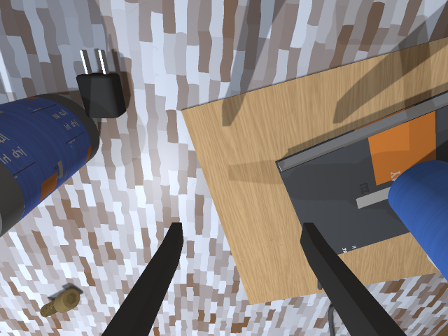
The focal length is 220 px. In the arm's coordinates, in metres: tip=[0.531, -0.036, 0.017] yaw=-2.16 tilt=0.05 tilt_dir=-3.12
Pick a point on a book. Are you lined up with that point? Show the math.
Book: pixel (364, 173)
Where the gripper would land: (234, 170)
Gap right in the image: about 0.111 m
Gap up in the image: about 0.007 m
Image right, in the arm's axes = (cos(yaw), sin(yaw)) = (cos(-2.16), sin(-2.16)) = (-0.556, -0.831)
Image up, in the arm's axes = (-sin(yaw), cos(yaw)) = (0.831, -0.556)
Move = gap right * image right + gap up * image up = 0.111 * (-0.556, -0.831) + 0.007 * (0.831, -0.556) = (-0.056, -0.096) m
Target = tip + move = (0.531, -0.036) + (-0.056, -0.096) = (0.475, -0.132) m
Distance to move = sqrt((-0.056)^2 + (-0.096)^2) = 0.111 m
Lined up (within 0.02 m)? 0.111 >= 0.02, so no
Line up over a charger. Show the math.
Charger: pixel (101, 90)
Where the gripper would land: (234, 170)
Gap right in the image: about -0.099 m
Gap up in the image: about 0.077 m
Image right, in the arm's axes = (cos(yaw), sin(yaw)) = (cos(-2.16), sin(-2.16)) = (-0.556, -0.831)
Image up, in the arm's axes = (-sin(yaw), cos(yaw)) = (0.831, -0.556)
Move = gap right * image right + gap up * image up = -0.099 * (-0.556, -0.831) + 0.077 * (0.831, -0.556) = (0.119, 0.039) m
Target = tip + move = (0.531, -0.036) + (0.119, 0.039) = (0.650, 0.003) m
Distance to move = sqrt(0.119^2 + 0.039^2) = 0.125 m
Lined up before moving (within 0.02 m)? 0.125 >= 0.02, so no
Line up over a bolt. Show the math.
Bolt: pixel (61, 303)
Where the gripper would land: (234, 170)
Gap right in the image: about -0.211 m
Gap up in the image: about -0.174 m
Image right, in the arm's axes = (cos(yaw), sin(yaw)) = (cos(-2.16), sin(-2.16)) = (-0.556, -0.831)
Image up, in the arm's axes = (-sin(yaw), cos(yaw)) = (0.831, -0.556)
Move = gap right * image right + gap up * image up = -0.211 * (-0.556, -0.831) + (-0.174) * (0.831, -0.556) = (-0.027, 0.272) m
Target = tip + move = (0.531, -0.036) + (-0.027, 0.272) = (0.504, 0.236) m
Distance to move = sqrt((-0.027)^2 + 0.272^2) = 0.273 m
Lined up before moving (within 0.02 m)? 0.273 >= 0.02, so no
